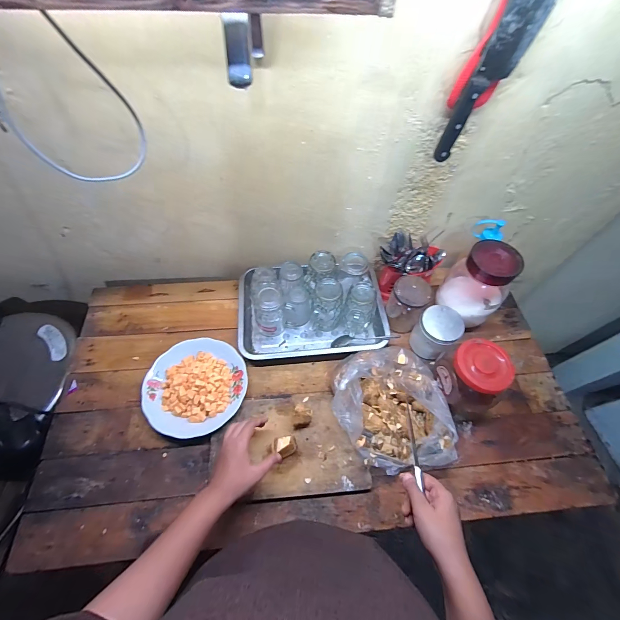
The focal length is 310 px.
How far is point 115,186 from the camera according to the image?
599 millimetres

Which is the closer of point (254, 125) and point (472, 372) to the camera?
point (254, 125)

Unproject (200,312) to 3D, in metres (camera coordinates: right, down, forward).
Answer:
(-0.277, 0.007, 0.785)

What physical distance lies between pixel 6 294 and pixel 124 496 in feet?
2.510

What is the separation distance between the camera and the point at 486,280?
0.636 m

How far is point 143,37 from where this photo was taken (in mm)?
422

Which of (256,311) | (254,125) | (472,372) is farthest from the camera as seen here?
(256,311)

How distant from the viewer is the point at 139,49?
1.420ft

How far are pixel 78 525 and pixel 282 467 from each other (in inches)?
14.51

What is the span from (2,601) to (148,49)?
5.425 ft

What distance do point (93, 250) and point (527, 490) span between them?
1072mm

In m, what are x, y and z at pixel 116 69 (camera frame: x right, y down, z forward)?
(-0.275, -0.343, 0.441)

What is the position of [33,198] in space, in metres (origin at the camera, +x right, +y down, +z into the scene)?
(-0.572, -0.230, 0.640)

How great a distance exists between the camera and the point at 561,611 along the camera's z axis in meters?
1.067

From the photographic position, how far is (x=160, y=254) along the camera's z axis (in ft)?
2.567

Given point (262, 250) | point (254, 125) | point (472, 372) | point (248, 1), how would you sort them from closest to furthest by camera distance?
point (248, 1) → point (254, 125) → point (472, 372) → point (262, 250)

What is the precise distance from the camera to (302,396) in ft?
2.210

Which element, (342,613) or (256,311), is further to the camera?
(256,311)

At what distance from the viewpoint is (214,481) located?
479 mm

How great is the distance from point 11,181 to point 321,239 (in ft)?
2.086

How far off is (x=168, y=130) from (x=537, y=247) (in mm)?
925

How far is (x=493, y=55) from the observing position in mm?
429

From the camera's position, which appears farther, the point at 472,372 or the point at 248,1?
the point at 472,372
